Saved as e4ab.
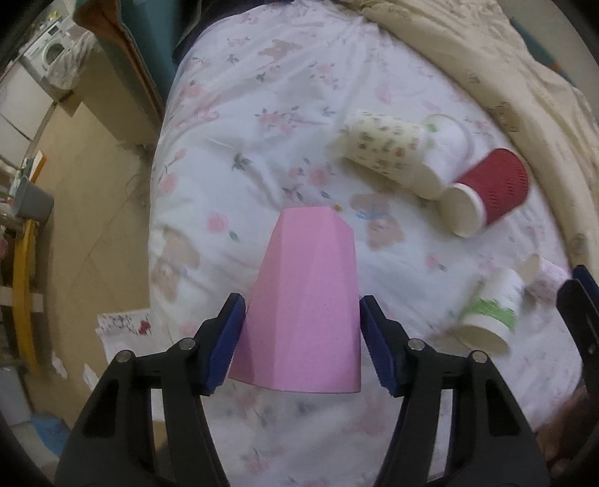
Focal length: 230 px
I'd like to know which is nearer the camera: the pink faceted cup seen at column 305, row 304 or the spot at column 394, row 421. The pink faceted cup seen at column 305, row 304 is in front.
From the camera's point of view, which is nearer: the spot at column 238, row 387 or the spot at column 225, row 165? That would be the spot at column 238, row 387.
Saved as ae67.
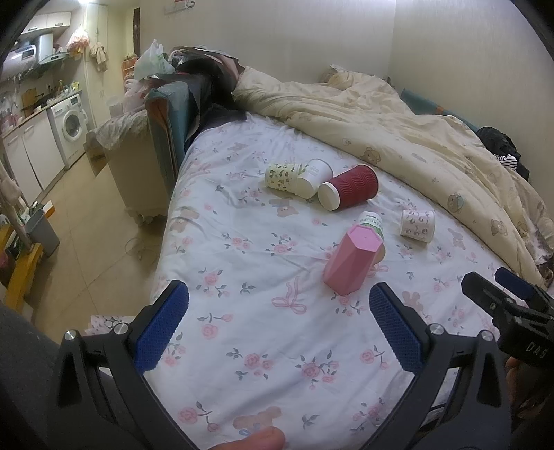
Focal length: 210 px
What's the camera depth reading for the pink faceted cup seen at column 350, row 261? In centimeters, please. The pink faceted cup seen at column 350, row 261 sits about 26.6 cm away.
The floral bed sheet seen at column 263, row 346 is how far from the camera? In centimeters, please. Approximately 22.6 cm.
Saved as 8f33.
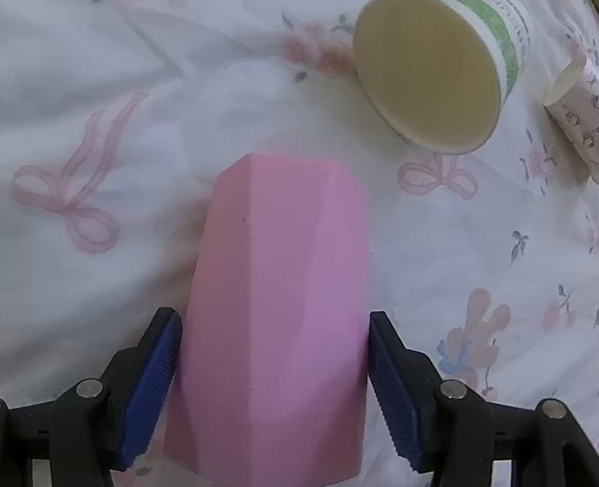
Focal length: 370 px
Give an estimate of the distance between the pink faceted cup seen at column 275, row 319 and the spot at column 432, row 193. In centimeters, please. Around 11.0 cm, point to point.
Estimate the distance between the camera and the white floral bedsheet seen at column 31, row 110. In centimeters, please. The camera is 10.8 cm from the white floral bedsheet seen at column 31, row 110.
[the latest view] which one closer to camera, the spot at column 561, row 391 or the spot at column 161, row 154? I'd say the spot at column 161, row 154.
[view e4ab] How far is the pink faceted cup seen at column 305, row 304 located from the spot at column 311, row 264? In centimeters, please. About 1.9 cm, straight-line.
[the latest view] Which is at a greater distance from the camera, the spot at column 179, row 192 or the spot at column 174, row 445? The spot at column 179, row 192.
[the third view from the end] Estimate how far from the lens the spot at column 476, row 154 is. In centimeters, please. About 25.1 cm.
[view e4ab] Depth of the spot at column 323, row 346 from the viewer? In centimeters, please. 9.1 cm, roughly.
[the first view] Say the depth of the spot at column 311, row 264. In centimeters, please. I'd say 10.6 cm.
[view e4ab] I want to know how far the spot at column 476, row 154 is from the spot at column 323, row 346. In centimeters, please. Just about 34.2 cm.
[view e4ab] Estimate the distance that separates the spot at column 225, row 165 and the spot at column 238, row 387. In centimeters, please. It comes to 20.0 cm.
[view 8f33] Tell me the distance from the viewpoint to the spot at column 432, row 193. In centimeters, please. I'd say 16.7 cm.
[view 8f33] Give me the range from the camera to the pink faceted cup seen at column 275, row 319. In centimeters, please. Maybe 9.4 cm.
